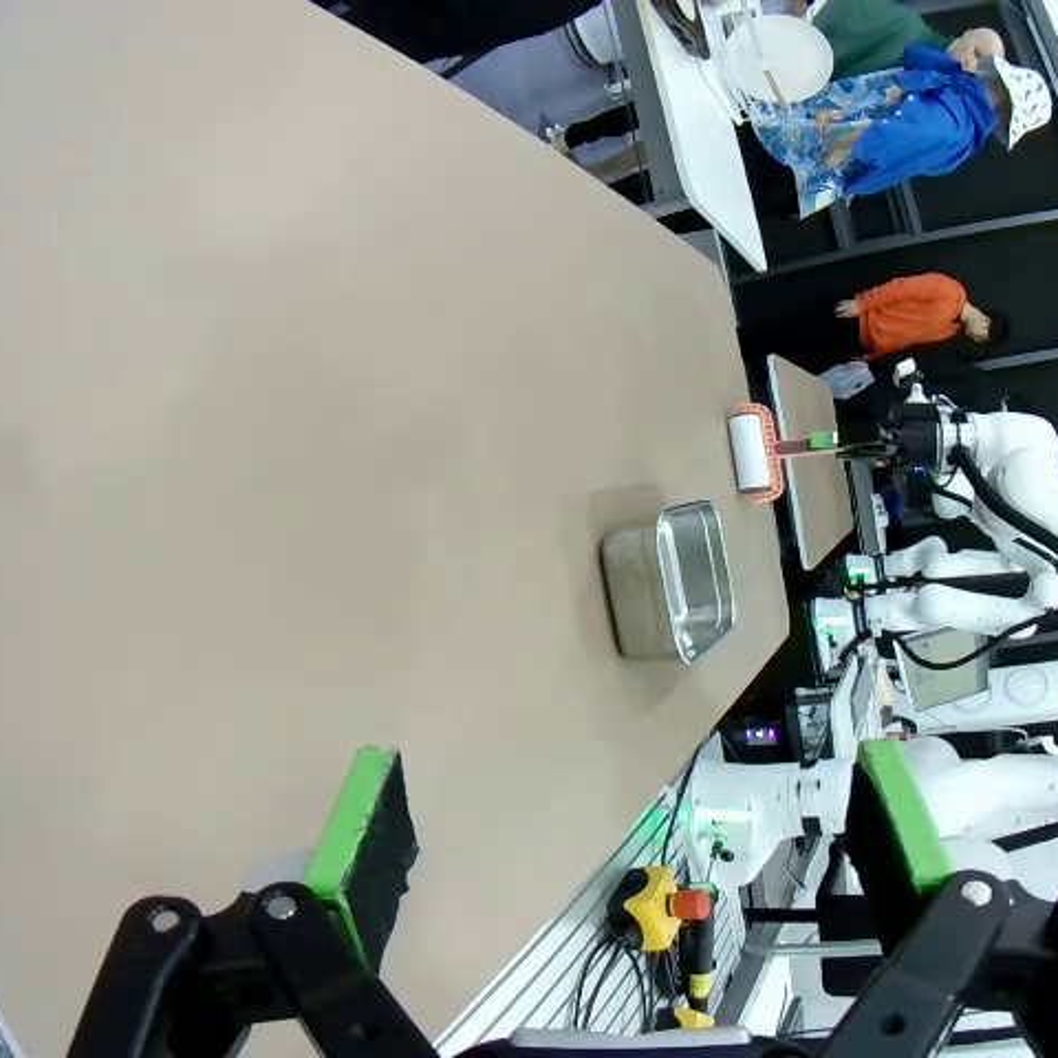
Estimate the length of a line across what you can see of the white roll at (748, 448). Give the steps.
Physical size ≈ 10.6 cm
Endpoints: (744, 414), (754, 490)
Size in pixels = sqrt((754 - 744)^2 + (490 - 414)^2) = 77 px
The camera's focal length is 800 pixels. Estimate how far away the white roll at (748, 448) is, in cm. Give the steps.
Distance = focal length * physical size / size in pixels = 800 * 10.6 / 77 = 110.1 cm
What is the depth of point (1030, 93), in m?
1.762
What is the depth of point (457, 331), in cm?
49.6
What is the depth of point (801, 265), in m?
3.656
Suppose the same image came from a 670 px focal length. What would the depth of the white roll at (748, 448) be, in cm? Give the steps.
Distance = focal length * physical size / size in pixels = 670 * 10.6 / 77 = 92.2 cm
